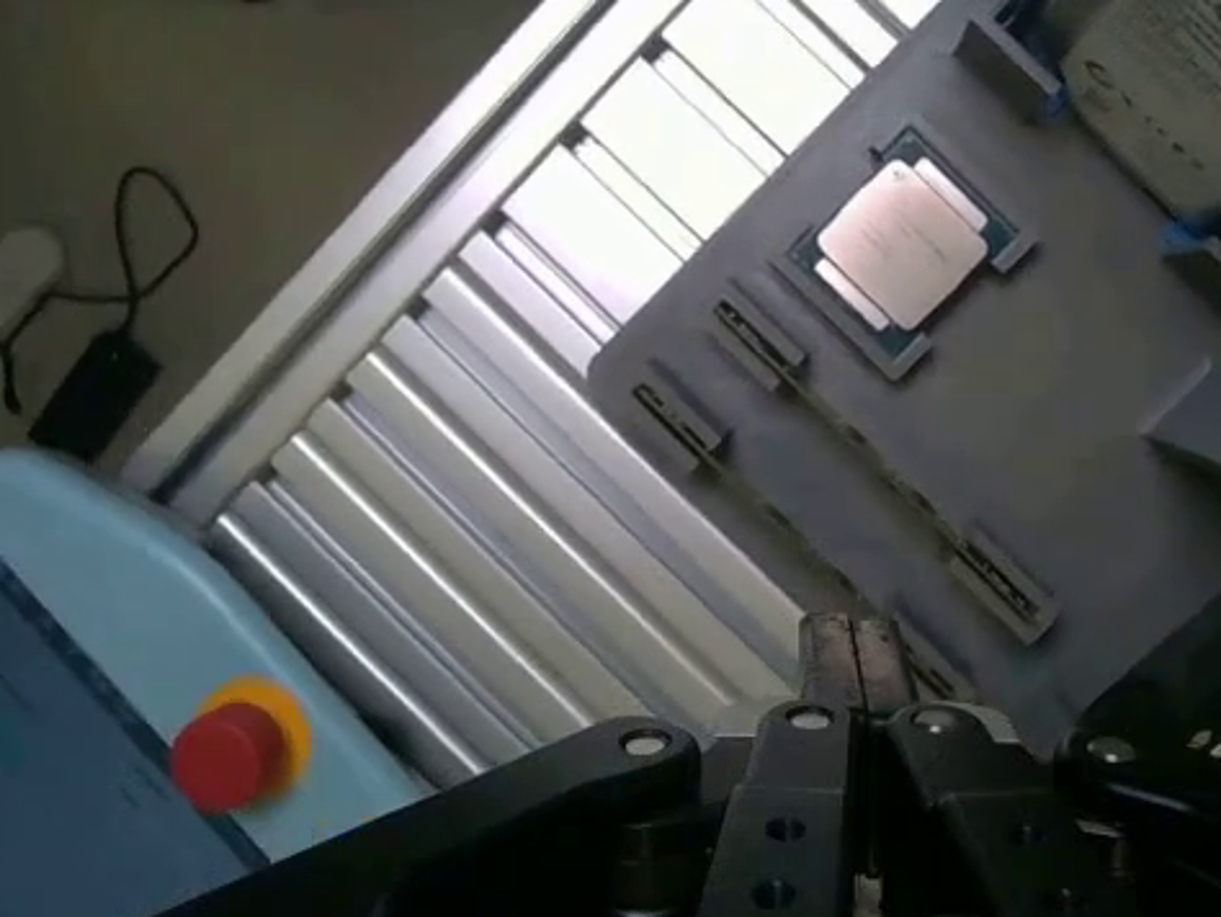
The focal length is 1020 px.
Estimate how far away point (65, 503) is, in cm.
31.8
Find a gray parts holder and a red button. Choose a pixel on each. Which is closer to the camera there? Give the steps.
Gray parts holder: at (962, 454), depth ≈ 32.9 cm
Red button: at (230, 753), depth ≈ 29.8 cm
Comparison: 29.8 < 32.9
Closer: red button
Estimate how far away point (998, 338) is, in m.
0.33
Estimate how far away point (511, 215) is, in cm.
34.9
